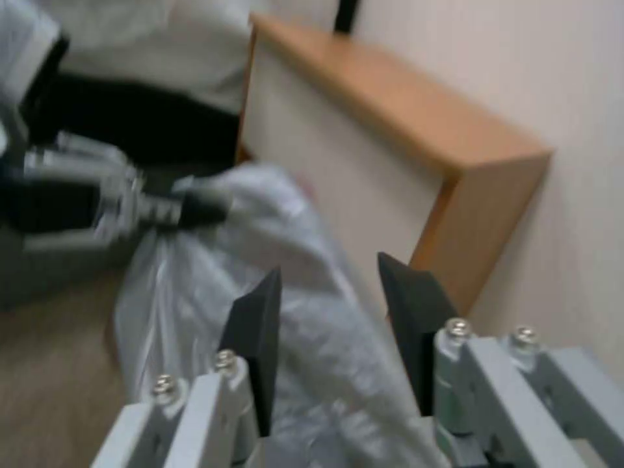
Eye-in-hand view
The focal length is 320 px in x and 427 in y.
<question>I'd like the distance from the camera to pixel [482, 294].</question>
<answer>59.8 cm.</answer>
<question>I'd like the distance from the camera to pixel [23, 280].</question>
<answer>52.9 cm.</answer>
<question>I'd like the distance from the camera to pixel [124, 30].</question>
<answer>41.3 cm.</answer>
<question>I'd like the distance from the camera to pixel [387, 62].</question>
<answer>60.1 cm.</answer>
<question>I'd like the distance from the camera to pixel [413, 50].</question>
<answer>64.4 cm.</answer>
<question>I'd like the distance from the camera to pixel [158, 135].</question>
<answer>54.8 cm.</answer>
